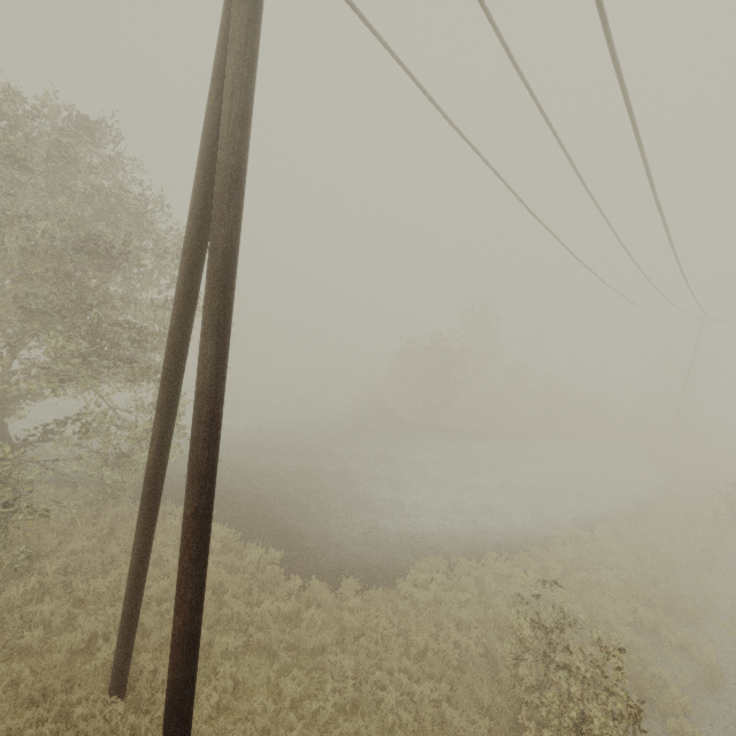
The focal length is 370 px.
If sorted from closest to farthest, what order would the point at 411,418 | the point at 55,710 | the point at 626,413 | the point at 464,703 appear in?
the point at 55,710 < the point at 464,703 < the point at 411,418 < the point at 626,413

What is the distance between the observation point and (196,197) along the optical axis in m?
3.48

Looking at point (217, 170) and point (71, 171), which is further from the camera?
point (71, 171)

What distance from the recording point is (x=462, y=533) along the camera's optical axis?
1477 cm

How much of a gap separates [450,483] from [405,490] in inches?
120

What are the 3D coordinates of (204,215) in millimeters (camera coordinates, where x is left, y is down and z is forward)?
(1582, -1471, 3553)

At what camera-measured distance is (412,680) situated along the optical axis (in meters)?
8.09

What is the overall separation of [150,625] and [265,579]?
269 cm

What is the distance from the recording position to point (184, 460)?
16.0 metres

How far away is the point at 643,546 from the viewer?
16234 millimetres

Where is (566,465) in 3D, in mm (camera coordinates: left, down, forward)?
(-13763, 6742, 25531)

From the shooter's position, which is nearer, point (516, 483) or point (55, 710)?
point (55, 710)

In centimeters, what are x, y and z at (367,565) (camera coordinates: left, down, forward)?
(2, 634, 1184)

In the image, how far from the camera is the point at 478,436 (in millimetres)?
27484

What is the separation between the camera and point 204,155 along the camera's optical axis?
3.34 m

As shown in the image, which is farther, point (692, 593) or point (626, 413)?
point (626, 413)

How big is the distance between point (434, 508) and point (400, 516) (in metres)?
1.97

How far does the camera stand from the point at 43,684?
6.42 metres

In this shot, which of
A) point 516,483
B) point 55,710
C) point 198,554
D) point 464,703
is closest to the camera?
point 198,554

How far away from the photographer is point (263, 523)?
12.8 m

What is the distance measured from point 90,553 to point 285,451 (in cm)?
951

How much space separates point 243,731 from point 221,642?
159cm
